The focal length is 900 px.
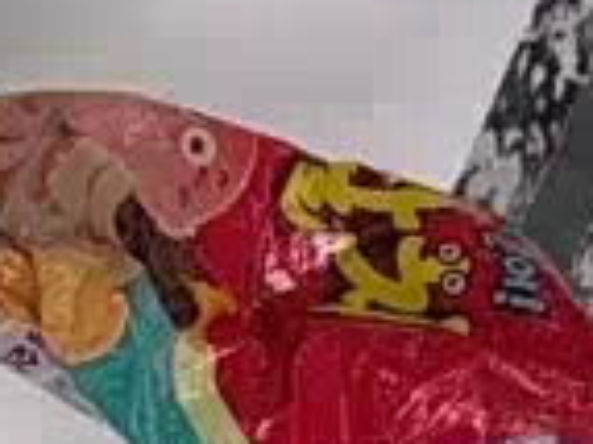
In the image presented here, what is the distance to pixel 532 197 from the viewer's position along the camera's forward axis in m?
2.126

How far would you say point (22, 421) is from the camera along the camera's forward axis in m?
0.392

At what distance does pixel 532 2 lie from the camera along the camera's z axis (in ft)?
1.904

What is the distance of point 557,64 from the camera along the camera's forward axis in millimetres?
2046

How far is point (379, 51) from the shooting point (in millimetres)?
493

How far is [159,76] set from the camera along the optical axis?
398 mm

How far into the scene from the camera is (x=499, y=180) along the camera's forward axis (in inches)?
79.20
